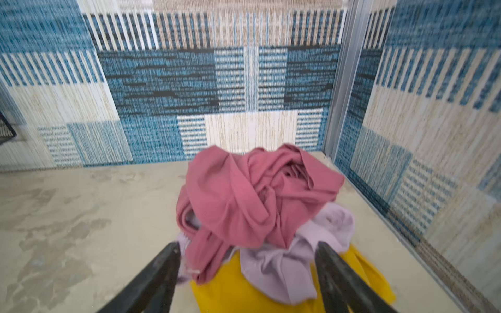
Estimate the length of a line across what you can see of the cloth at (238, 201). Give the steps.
Physical size ≈ 22.5 cm
Edges: (179, 226), (325, 166)
Size in pixels = √((325 - 179)² + (226 - 166)²) = 158 px
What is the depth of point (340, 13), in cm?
39.1
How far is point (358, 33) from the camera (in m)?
0.388
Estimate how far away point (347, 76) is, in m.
0.429
